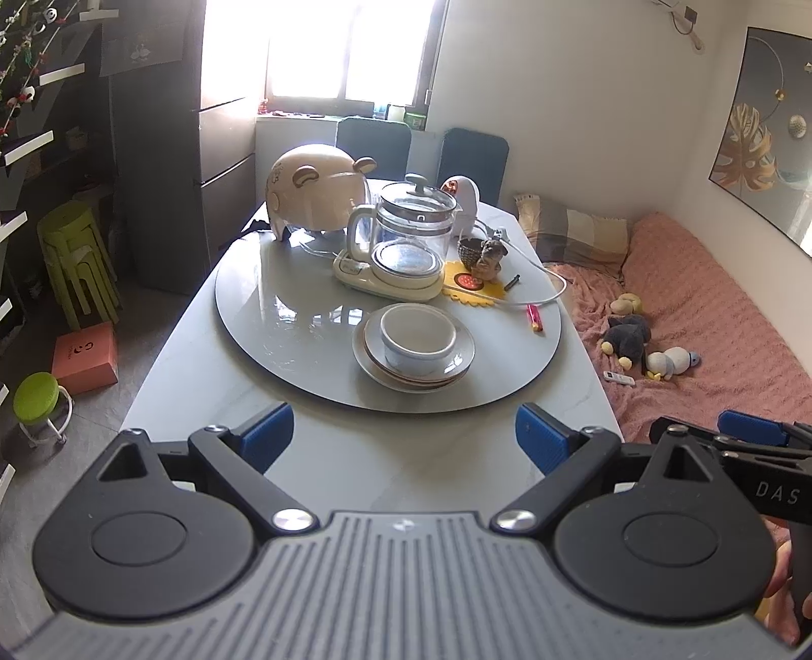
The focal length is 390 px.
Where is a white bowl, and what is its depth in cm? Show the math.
Position in the image: (418, 335)
Opposite edges: (381, 339), (455, 339)
Apparent size = 455 - 381 = 74 px
Physical size ≈ 12.2 cm
Depth = focal length * physical size / apparent size = 390 * 12.2 / 74 = 64.3 cm
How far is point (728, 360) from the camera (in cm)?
117.5
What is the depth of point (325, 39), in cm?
159.2
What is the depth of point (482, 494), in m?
0.514
